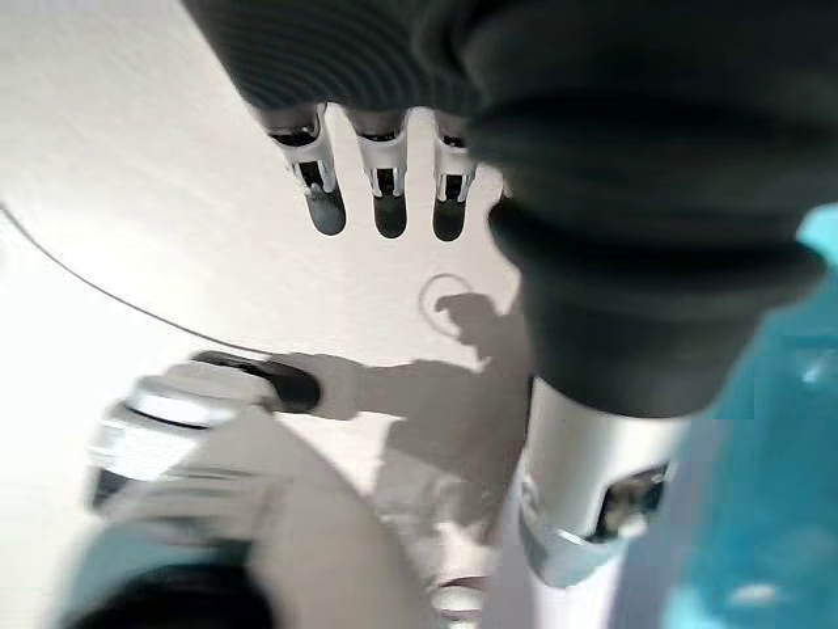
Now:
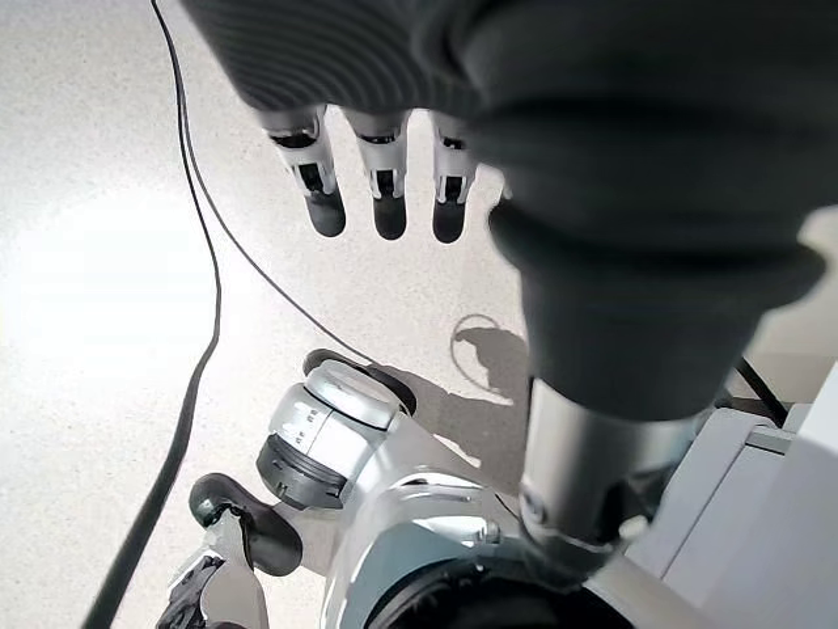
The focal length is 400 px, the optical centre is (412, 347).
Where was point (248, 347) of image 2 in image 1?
[116, 370]
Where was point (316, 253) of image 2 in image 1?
[171, 251]
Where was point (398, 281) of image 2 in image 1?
[277, 264]
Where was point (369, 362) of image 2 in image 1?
[265, 355]
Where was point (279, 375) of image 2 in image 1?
hidden
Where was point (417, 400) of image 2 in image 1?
[326, 383]
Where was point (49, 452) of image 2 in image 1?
out of view
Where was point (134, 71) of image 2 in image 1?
out of view
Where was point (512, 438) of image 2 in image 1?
[432, 397]
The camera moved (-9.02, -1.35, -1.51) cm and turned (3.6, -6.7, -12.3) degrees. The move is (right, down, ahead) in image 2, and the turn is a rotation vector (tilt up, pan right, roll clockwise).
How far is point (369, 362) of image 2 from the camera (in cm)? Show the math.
Same point in image 1: (265, 355)
Lens distortion: small
Corrected for the turn = (265, 355) rotated by (-3.6, 6.7, 12.3) degrees = (315, 354)
Parallax in x = 315 - 369 = -54 px
Pixels from centre = 315 - 412 = -97 px
Depth = (focal length · move right - pixels from centre · move ahead) / parallax = (400 · (-9.02) - (-97) · (-1.51)) / (-54) = (-3608 - 146.47) / (-54) = -3754.47 / (-54) = 69.5 cm
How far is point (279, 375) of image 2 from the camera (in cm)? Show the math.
Same point in image 1: hidden, so can't triangulate
Estimated depth ≈ 63.7 cm
